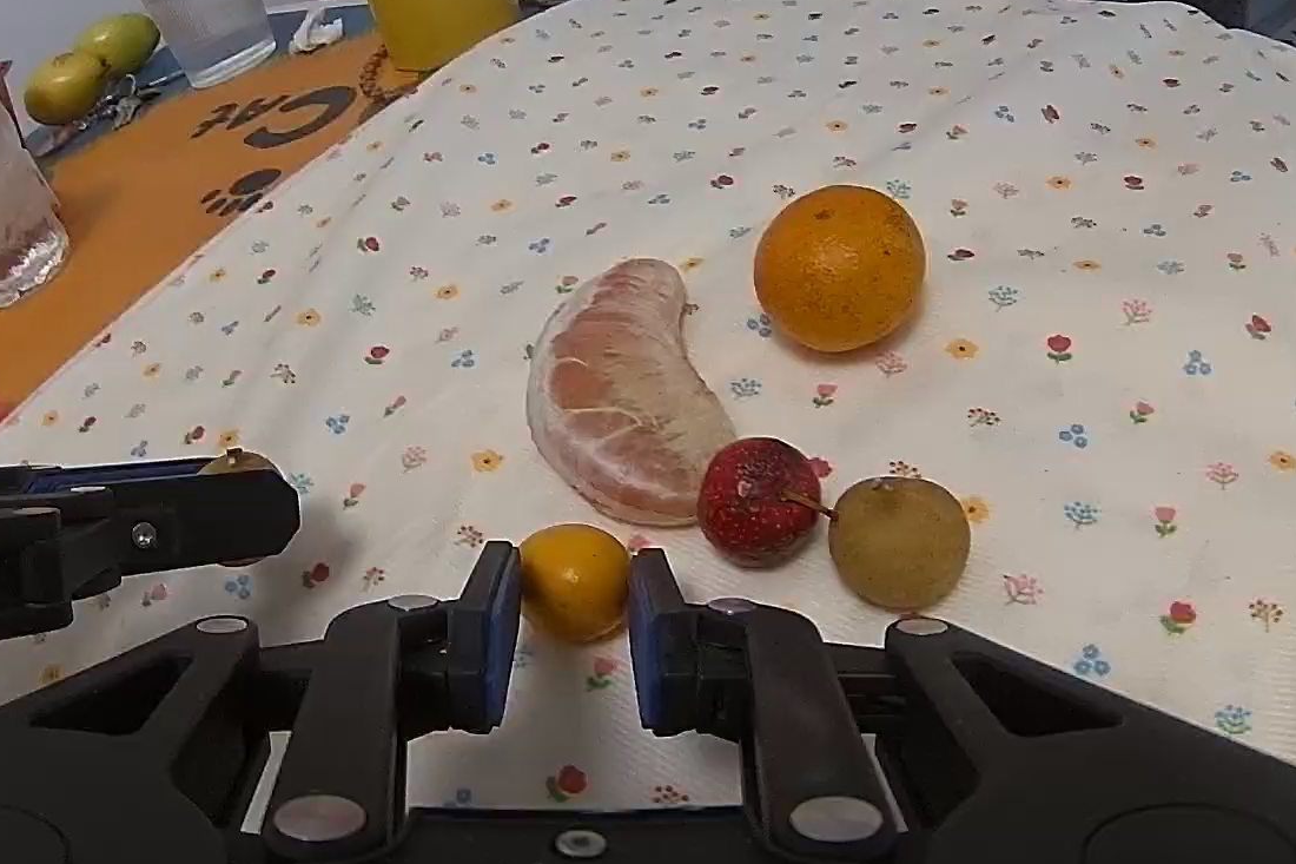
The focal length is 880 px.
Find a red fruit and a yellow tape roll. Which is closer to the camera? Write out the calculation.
Red fruit: at (756, 502), depth ≈ 17.1 cm
Yellow tape roll: at (437, 0), depth ≈ 43.3 cm
Comparison: 17.1 < 43.3
Closer to the camera: red fruit
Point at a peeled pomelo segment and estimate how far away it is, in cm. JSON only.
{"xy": [626, 403], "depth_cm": 20.2}
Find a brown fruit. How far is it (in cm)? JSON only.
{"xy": [898, 541], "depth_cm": 15.4}
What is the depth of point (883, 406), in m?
0.20
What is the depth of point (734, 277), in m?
0.25
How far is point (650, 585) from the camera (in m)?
0.12
